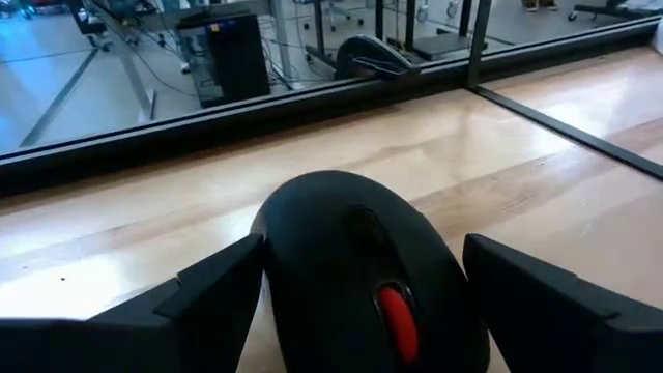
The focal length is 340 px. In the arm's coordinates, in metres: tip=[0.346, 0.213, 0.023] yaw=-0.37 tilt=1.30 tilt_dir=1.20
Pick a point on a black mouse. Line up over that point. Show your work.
Black mouse: pixel (356, 263)
Where the gripper would land: (365, 248)
Error right in the picture: about -0.004 m
Error up in the picture: about -0.015 m
Picture right, in the arm's axes = (cos(yaw), sin(yaw)) = (cos(-0.37), sin(-0.37)) = (0.932, -0.362)
Picture up, in the arm's axes = (-sin(yaw), cos(yaw)) = (0.362, 0.932)
Move = error right * picture right + error up * picture up = -0.004 * (0.932, -0.362) + (-0.015) * (0.362, 0.932) = (-0.009, -0.013) m
Target = tip + move = (0.346, 0.213) + (-0.009, -0.013) = (0.337, 0.200) m
Length of the move = sqrt((-0.009)^2 + (-0.013)^2) = 0.016 m
Already lined up (within 0.02 m)? 0.016 < 0.02, so yes
